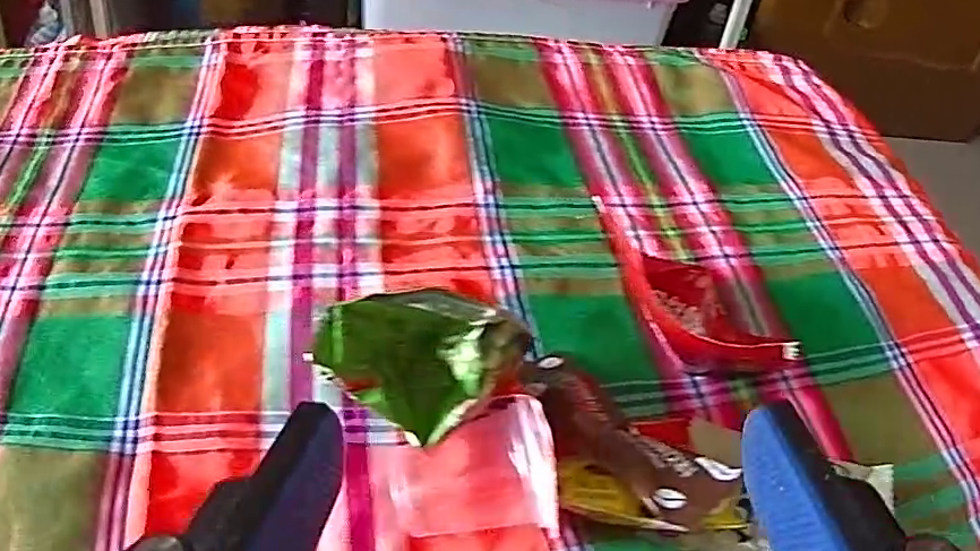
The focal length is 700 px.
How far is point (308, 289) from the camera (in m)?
0.242
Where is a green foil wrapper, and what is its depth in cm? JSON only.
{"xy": [427, 356], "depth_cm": 17.9}
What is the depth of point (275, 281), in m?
0.241
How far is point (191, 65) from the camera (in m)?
0.326
